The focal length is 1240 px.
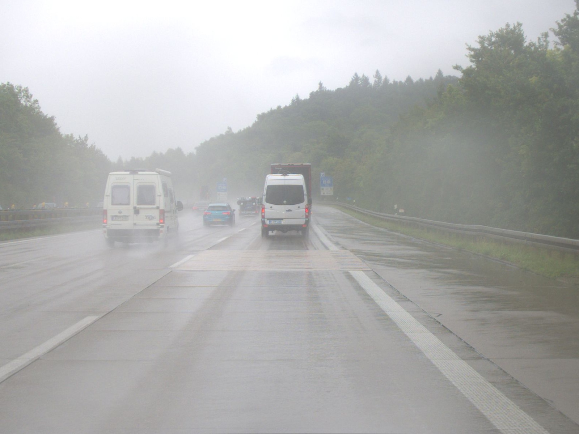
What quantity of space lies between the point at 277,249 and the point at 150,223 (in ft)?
42.3

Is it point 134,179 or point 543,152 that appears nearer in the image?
point 134,179

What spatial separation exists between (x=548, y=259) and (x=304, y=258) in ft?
75.4

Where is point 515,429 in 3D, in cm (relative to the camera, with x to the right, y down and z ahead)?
(149, 139, 816)

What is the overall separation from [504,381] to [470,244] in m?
27.0

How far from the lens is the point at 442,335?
1398 centimetres

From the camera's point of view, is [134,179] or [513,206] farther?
[513,206]

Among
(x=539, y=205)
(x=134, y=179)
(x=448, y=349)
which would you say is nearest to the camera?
(x=448, y=349)

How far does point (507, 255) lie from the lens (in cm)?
3087

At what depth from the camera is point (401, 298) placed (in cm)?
1904

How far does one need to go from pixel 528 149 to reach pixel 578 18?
8.59m

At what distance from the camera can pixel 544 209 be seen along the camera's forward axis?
4616cm

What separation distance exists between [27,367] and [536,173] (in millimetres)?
39573

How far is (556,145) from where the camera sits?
46.4 metres

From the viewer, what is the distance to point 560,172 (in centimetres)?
4385

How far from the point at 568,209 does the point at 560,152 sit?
2386mm

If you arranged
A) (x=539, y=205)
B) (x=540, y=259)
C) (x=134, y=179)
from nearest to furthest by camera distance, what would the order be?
1. (x=540, y=259)
2. (x=134, y=179)
3. (x=539, y=205)

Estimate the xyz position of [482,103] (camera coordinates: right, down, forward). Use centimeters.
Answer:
(978, -573, 6275)

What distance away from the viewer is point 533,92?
142 ft

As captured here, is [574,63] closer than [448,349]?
No

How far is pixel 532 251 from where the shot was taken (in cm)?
2934

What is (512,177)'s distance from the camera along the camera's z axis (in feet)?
173

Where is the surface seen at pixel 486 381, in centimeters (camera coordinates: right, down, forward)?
(165, 137, 1038)
